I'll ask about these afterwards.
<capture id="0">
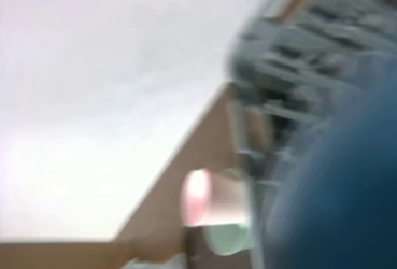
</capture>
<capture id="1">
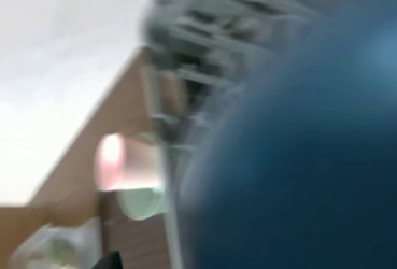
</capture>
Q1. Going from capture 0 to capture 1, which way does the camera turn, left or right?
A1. right

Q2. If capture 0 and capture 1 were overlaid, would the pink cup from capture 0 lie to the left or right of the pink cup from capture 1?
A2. right

